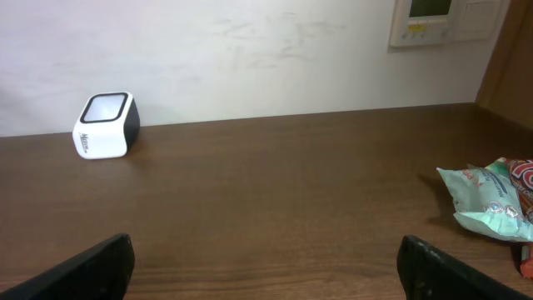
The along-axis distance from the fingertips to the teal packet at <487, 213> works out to 15.7 cm.
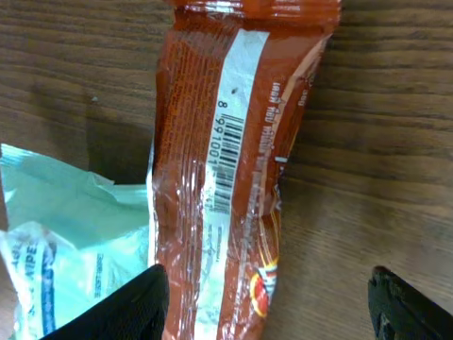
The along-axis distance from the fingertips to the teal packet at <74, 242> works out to 1.8 cm.
